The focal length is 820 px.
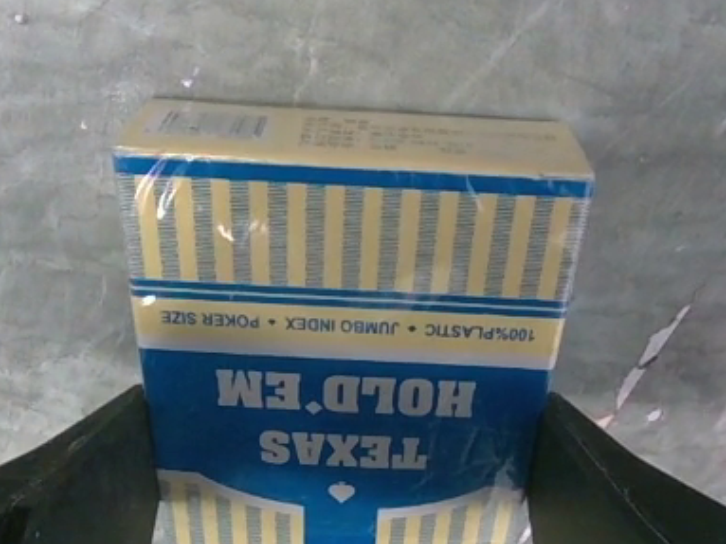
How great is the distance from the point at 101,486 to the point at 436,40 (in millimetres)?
79

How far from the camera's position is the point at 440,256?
116 millimetres

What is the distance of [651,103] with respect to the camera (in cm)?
12.7

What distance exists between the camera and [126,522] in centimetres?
12.0

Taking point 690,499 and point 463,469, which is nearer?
point 690,499

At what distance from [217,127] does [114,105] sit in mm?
21

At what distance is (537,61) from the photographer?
0.124 meters

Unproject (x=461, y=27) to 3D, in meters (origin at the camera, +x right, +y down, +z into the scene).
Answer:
(0.015, -0.036, 0.122)

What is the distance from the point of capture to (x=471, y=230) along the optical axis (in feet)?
0.375

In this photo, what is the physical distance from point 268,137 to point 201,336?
0.104ft

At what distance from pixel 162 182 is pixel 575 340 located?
8.0 centimetres

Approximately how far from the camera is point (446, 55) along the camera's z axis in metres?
0.124

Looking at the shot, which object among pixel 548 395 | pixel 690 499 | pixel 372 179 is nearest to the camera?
pixel 690 499

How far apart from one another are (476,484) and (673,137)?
65 mm

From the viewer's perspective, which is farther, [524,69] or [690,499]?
[524,69]

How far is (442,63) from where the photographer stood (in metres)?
0.125

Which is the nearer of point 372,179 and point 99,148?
point 372,179

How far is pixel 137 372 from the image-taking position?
0.513 feet

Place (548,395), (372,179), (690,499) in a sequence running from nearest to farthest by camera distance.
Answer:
(690,499)
(372,179)
(548,395)

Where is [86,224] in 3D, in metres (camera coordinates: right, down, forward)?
(-0.047, -0.008, 0.140)

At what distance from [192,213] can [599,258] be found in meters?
0.070

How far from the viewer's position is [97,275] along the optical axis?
14.5 cm

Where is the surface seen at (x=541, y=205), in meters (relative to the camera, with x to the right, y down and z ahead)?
(0.024, -0.009, 0.112)
